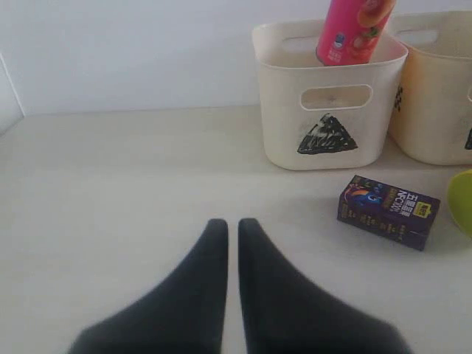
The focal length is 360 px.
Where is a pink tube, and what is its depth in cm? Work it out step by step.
Pixel: (355, 29)
Endpoints: (324, 21), (379, 38)
Span in the image = √((379 − 324)² + (38 − 21)²) = 58 px
Physical span ≈ 6.6 cm
Distance from the camera = focal length × physical span ÷ span in the image = 360 × 6.6 ÷ 58 = 41.0 cm
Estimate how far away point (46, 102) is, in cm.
72.3
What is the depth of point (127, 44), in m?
0.65
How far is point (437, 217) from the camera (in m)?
0.40
